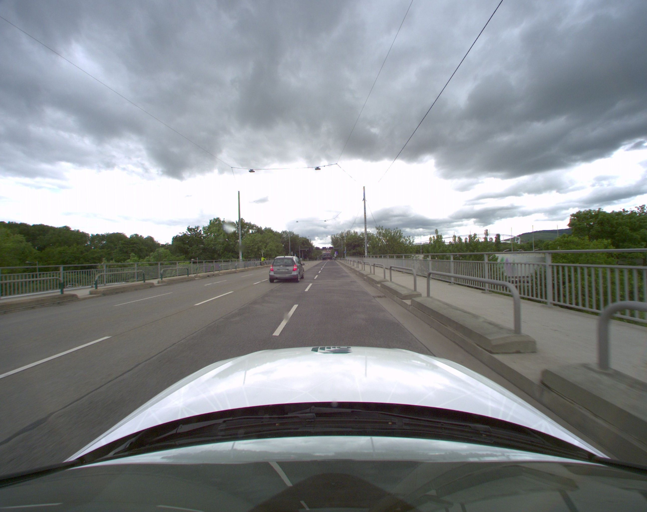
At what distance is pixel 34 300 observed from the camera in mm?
8636

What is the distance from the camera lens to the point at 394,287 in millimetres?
8671

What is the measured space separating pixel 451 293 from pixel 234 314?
6.79 m

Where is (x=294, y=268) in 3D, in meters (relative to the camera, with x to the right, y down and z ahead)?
(-1.87, 0.79, 13.53)

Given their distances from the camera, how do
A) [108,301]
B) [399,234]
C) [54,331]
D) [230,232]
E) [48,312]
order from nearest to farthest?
[54,331] → [48,312] → [108,301] → [399,234] → [230,232]

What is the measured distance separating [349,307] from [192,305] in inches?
192

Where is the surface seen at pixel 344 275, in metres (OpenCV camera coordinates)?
(1.27, 1.62, 18.73)

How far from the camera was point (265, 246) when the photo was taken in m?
63.2

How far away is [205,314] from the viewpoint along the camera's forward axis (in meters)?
6.39

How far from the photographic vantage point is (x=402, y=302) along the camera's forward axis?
734 centimetres

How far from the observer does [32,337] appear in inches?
190

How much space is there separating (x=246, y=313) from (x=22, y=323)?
564 cm

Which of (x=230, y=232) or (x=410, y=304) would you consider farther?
(x=230, y=232)

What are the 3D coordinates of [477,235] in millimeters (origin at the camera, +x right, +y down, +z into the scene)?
(21945, -2744, 35652)

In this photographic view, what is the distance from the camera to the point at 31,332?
517 cm

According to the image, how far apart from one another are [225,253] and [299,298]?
63.6 meters

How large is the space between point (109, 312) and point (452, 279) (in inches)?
476

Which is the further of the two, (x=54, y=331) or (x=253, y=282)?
(x=253, y=282)

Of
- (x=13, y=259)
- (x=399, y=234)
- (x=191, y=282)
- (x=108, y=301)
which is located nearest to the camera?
(x=108, y=301)

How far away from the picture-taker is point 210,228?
6985 cm

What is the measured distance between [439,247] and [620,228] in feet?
93.0

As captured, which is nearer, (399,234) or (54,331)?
(54,331)

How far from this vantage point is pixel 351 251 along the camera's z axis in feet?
258
